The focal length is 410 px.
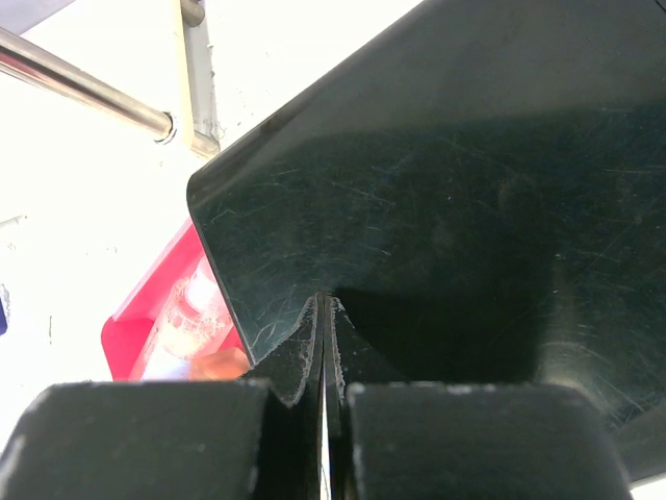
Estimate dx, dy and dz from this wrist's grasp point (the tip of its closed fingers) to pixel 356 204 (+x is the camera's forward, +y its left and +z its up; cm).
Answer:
(0.6, -1.1, 3.9)

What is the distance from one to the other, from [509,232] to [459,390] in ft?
0.37

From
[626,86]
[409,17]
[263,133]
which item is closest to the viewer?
[626,86]

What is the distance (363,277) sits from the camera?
151 mm

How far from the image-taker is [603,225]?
0.12m

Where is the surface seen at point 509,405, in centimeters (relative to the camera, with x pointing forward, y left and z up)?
(3.3, -1.4, -1.3)

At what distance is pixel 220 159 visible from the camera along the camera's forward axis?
0.627 feet

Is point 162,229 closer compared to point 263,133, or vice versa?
point 263,133

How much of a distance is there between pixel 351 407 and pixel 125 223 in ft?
1.56

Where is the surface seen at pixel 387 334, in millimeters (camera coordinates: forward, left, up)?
(145, -20, -30)

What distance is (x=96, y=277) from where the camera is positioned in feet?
1.52

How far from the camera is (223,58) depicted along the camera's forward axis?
16.52 inches

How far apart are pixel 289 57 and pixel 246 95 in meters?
0.06

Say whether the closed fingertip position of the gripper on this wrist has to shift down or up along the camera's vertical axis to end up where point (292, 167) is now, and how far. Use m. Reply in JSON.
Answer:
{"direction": "up", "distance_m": 0.056}

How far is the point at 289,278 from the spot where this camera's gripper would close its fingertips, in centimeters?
2.2

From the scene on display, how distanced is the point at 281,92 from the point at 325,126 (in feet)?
0.82

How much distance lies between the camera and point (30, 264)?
51.1cm

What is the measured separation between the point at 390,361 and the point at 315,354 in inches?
2.27

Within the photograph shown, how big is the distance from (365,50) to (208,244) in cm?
10.5

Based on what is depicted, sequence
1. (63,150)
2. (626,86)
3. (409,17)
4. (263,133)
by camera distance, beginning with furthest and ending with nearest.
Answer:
(63,150) → (263,133) → (409,17) → (626,86)

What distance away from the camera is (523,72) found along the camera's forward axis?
0.14 m

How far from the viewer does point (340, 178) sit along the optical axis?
15.9cm

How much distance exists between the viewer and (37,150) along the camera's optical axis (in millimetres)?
424

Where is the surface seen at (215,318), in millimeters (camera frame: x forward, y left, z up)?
(223, 63, -36)

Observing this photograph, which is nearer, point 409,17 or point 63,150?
point 409,17

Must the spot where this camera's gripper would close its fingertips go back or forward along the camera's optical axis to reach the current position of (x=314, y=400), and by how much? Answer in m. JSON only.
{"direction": "back", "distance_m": 0.081}

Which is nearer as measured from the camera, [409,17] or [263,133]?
[409,17]
